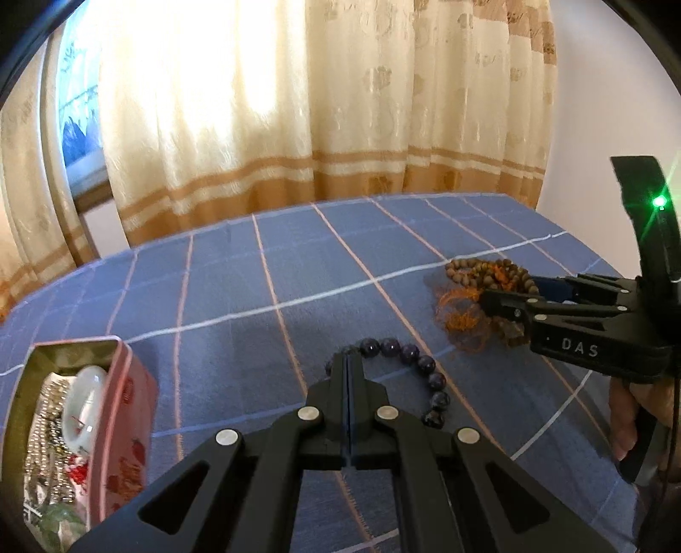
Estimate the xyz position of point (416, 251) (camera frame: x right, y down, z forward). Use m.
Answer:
(0.081, -0.046, 0.278)

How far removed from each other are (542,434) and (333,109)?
2.477ft

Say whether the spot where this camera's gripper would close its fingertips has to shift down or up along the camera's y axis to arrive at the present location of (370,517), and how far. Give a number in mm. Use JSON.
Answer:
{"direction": "down", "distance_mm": 77}

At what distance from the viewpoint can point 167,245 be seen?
291mm

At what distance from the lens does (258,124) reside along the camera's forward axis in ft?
1.848

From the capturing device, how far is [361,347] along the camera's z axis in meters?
0.174

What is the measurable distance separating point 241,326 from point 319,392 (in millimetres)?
130

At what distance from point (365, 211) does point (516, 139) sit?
1.031 meters

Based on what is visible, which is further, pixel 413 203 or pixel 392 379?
pixel 413 203

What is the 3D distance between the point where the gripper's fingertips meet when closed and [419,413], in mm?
60

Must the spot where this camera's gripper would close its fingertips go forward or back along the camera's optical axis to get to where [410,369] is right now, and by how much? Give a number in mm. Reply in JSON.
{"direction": "forward", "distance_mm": 35}

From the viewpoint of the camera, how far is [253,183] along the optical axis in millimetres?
636

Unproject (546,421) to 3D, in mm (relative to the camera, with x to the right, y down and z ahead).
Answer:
(139, 88, 122)

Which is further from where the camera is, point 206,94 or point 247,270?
point 206,94

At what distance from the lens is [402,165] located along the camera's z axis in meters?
0.703

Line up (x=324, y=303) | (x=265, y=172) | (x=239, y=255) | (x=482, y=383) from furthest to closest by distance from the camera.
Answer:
(x=265, y=172) > (x=239, y=255) > (x=324, y=303) > (x=482, y=383)

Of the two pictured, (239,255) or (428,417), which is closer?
(428,417)

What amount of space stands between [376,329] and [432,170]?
0.877 meters

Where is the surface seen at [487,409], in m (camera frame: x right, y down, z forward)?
(0.093, 0.075, 0.138)

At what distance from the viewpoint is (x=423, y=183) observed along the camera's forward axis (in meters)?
0.858

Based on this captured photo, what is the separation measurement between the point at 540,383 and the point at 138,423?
276mm

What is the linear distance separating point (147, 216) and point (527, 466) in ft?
2.697

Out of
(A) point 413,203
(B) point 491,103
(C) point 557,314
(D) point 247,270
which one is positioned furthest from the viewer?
(B) point 491,103

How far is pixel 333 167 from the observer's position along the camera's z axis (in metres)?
0.668

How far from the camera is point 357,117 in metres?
0.599

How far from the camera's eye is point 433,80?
2.010 ft

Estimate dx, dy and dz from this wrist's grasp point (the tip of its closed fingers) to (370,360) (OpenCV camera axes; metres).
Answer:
(0.019, 0.011, 0.041)
